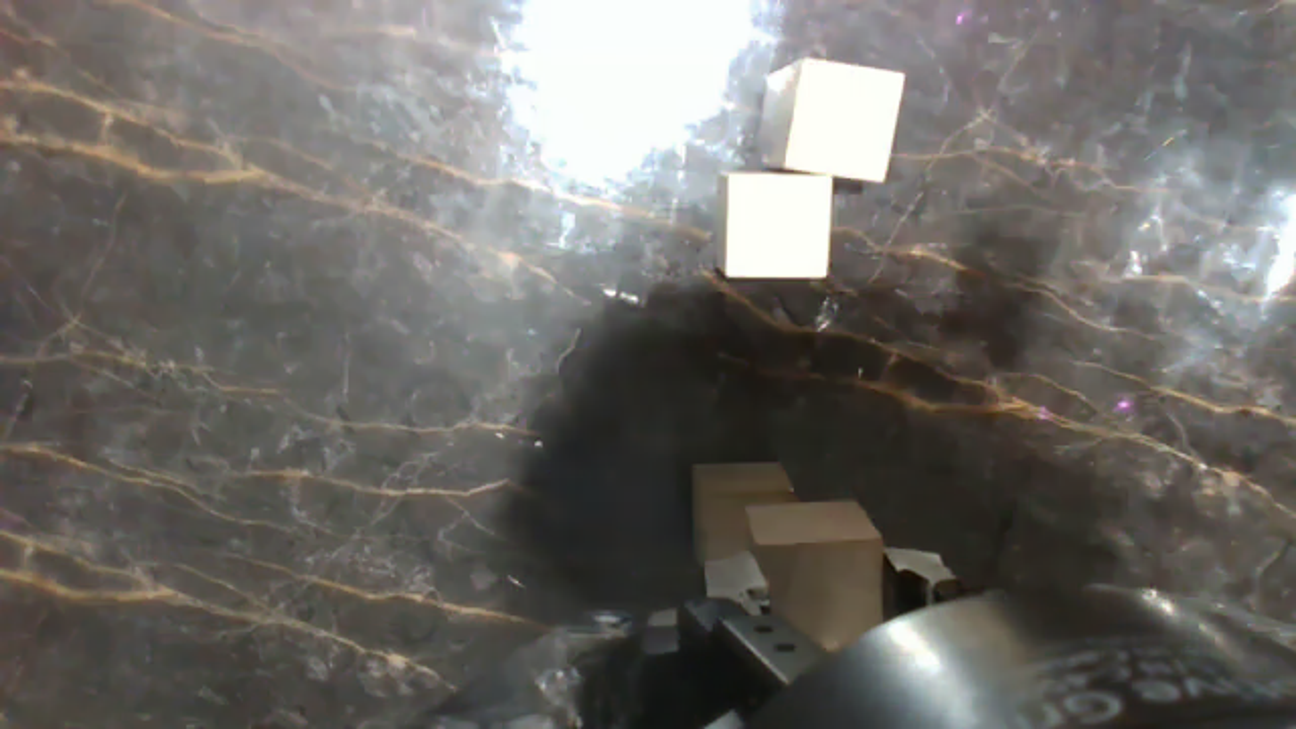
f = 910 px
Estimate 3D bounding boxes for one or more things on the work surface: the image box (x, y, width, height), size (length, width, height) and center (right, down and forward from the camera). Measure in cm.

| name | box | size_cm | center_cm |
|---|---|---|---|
| white cube | [759, 59, 146, 123] | [3.4, 2.9, 3.0] | [5.0, -6.9, 26.4] |

